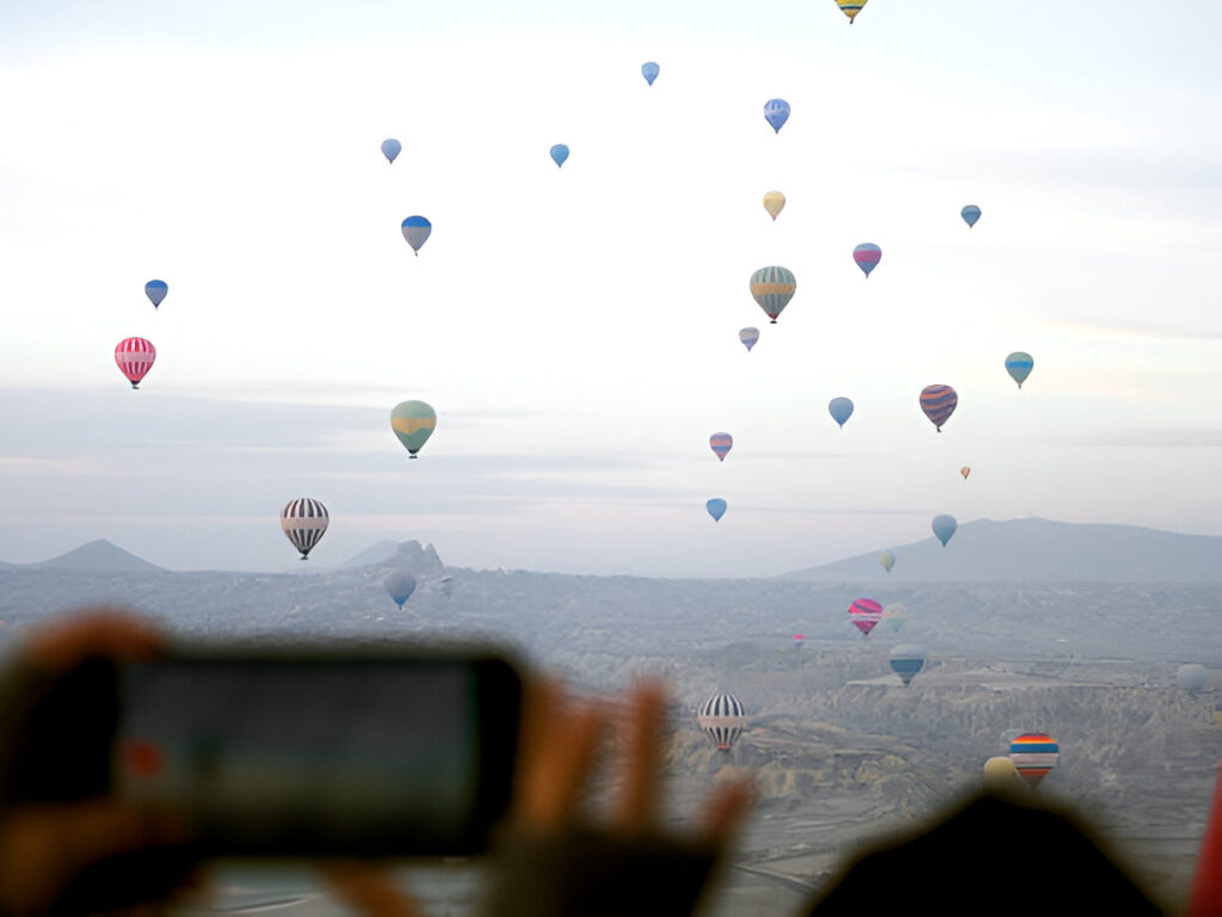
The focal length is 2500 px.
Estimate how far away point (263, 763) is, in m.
0.86
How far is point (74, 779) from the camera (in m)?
0.87
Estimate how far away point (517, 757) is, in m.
0.87
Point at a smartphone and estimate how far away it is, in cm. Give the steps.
Position in the image: (319, 748)
Edges: (110, 744), (513, 755)
Apparent size = √((513 − 110)² + (755 − 744)²) = 403 px
Physical size ≈ 14.0 cm
Depth = focal length × physical size / apparent size = 2500 × 14.0 / 403 = 86.8 cm
